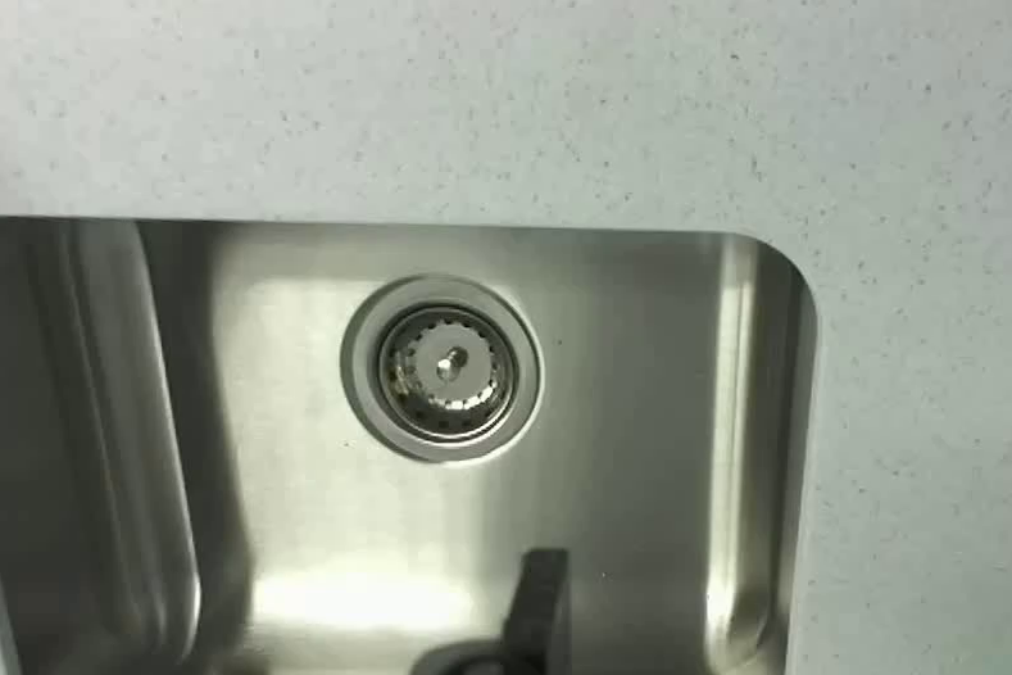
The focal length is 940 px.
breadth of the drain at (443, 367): 12 cm
